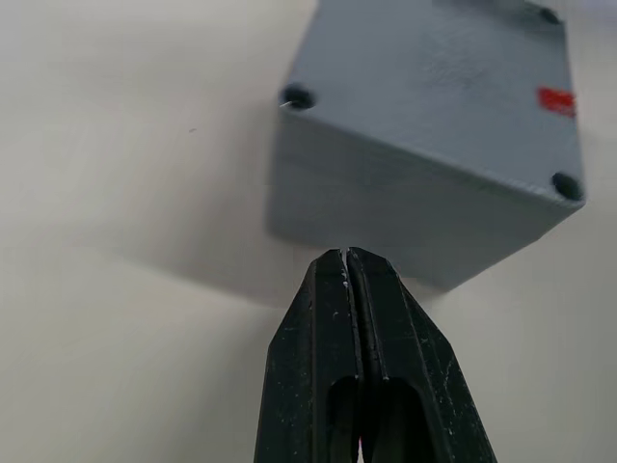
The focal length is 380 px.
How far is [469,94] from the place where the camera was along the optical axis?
0.315ft

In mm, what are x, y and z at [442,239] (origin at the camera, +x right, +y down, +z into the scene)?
(37, 2, 104)

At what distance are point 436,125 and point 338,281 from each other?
0.04 m

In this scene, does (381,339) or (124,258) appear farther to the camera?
(124,258)

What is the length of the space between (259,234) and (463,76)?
0.08 metres

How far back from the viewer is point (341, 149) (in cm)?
8.6

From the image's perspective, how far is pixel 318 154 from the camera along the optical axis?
89 mm

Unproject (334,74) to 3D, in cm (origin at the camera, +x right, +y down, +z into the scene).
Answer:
(0.6, -3.7, 8.9)

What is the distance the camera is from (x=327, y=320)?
0.214 feet

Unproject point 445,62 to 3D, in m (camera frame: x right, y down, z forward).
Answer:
(0.037, -0.045, 0.101)

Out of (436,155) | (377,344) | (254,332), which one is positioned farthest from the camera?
(254,332)

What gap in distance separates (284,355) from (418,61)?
0.08m

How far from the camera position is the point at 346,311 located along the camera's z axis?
6.8 cm

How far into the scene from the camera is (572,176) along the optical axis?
0.09 meters

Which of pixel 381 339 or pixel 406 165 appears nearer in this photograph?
pixel 381 339

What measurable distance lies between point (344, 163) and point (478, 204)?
0.03m

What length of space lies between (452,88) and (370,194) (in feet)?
0.11

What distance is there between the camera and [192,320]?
0.11m

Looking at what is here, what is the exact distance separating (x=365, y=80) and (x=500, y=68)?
0.134ft

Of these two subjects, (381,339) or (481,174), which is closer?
(381,339)

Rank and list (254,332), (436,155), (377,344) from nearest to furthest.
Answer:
(377,344) → (436,155) → (254,332)

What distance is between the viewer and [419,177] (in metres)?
0.09

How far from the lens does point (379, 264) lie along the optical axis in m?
0.08
